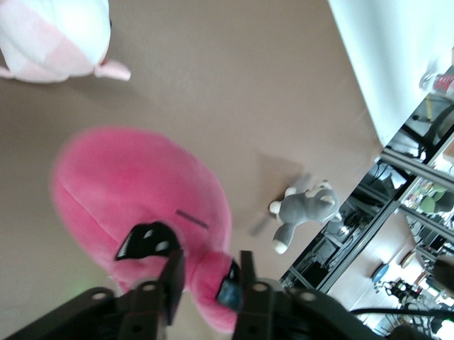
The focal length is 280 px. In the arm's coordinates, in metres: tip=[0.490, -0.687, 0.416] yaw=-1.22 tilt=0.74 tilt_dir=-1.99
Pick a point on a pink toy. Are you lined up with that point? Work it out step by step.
Pink toy: pixel (136, 198)
Where the gripper would land if lowered straight down: (211, 276)
Gap right in the picture ≈ -0.019 m
Gap up in the picture ≈ 0.024 m
Picture right, in the arm's axes = (cos(yaw), sin(yaw)) = (cos(-1.22), sin(-1.22)) = (0.344, -0.939)
Picture up, in the arm's axes = (-sin(yaw), cos(yaw)) = (0.939, 0.344)
Move = gap right × picture right + gap up × picture up = -0.019 × (0.344, -0.939) + 0.024 × (0.939, 0.344) = (0.016, 0.026) m
New position = tip + move = (0.490, -0.687) + (0.016, 0.026) = (0.506, -0.661) m
Length of the move = √(0.016² + 0.026²) = 0.031 m
Lined up (within 0.02 m)? 0.031 ≥ 0.02, so no
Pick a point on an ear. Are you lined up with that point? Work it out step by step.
Ear: pixel (111, 69)
Where the gripper would land if lowered straight down: (211, 276)
Gap right in the picture ≈ 0.024 m, after correcting for the viewing angle (in raw pixels, the point is left of the landing spot)
Gap up in the picture ≈ 0.070 m
Picture right, in the arm's axes = (cos(yaw), sin(yaw)) = (cos(-1.22), sin(-1.22)) = (0.344, -0.939)
Picture up, in the arm's axes = (-sin(yaw), cos(yaw)) = (0.939, 0.344)
Move = gap right × picture right + gap up × picture up = 0.024 × (0.344, -0.939) + 0.070 × (0.939, 0.344) = (0.074, 0.002) m
New position = tip + move = (0.490, -0.687) + (0.074, 0.002) = (0.564, -0.685) m
Length of the move = √(0.074² + 0.002²) = 0.074 m
Lined up (within 0.02 m)? 0.074 ≥ 0.02, so no
